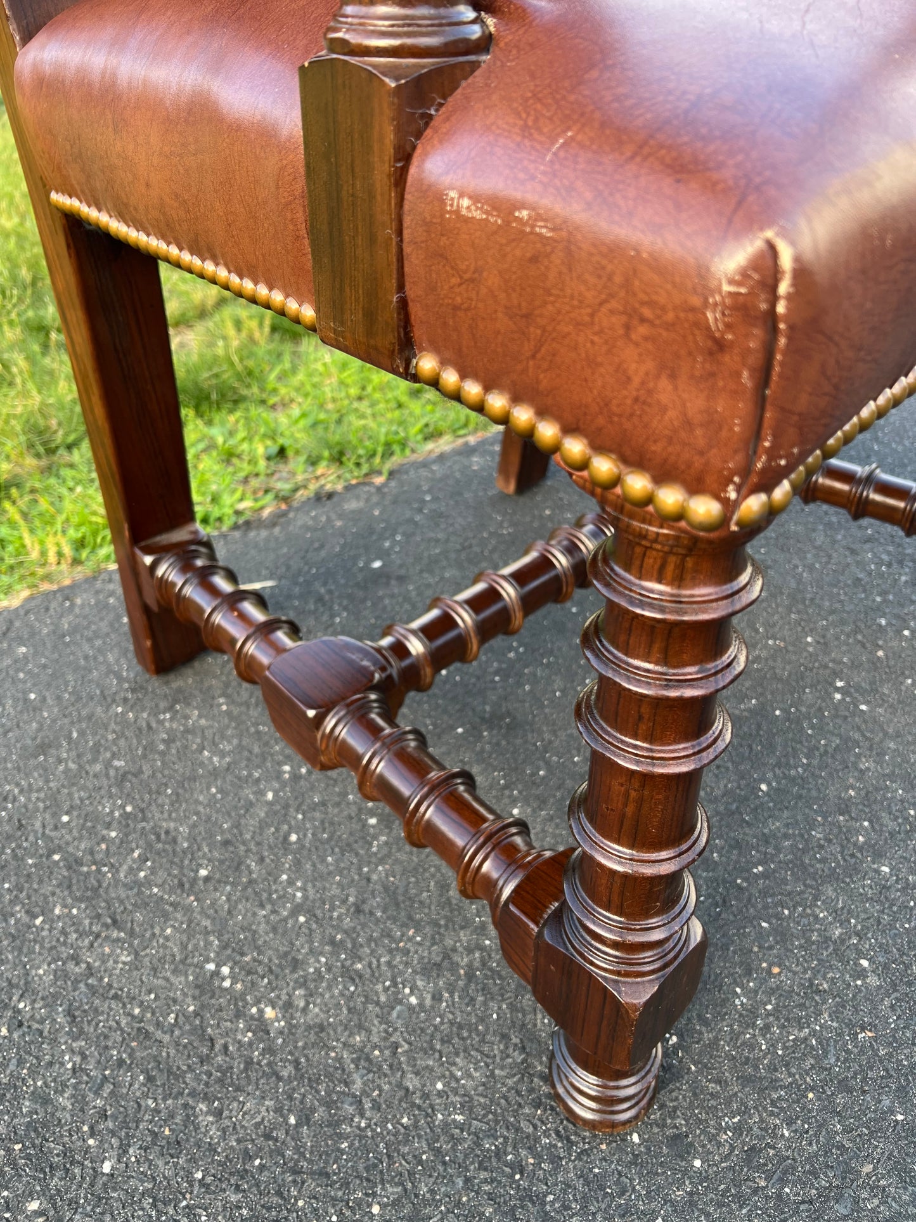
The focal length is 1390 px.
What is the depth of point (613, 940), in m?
0.74
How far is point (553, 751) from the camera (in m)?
1.07
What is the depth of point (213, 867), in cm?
97.5
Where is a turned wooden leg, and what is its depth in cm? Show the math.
Location: (640, 810)
Endpoints: (596, 1128), (679, 532)
Apparent span = sqrt((679 - 596)**2 + (1128 - 532)**2) = 602 px
Physical span ~ 30.6 cm
Depth = focal length * physical span / apparent span = 1390 * 30.6 / 602 = 70.7 cm
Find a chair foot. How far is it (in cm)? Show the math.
Location: (601, 1087)
Endpoints: (549, 1071), (651, 1104)
Apparent span = sqrt((651 - 549)**2 + (1104 - 1071)**2) = 107 px
Physical span ~ 6.1 cm
Depth = focal length * physical span / apparent span = 1390 * 6.1 / 107 = 79.2 cm
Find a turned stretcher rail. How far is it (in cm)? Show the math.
Location: (373, 689)
Endpoints: (186, 528), (567, 851)
Apparent span = sqrt((567 - 186)**2 + (851 - 528)**2) = 499 px
Physical span ~ 33.6 cm
Depth = focal length * physical span / apparent span = 1390 * 33.6 / 499 = 93.6 cm
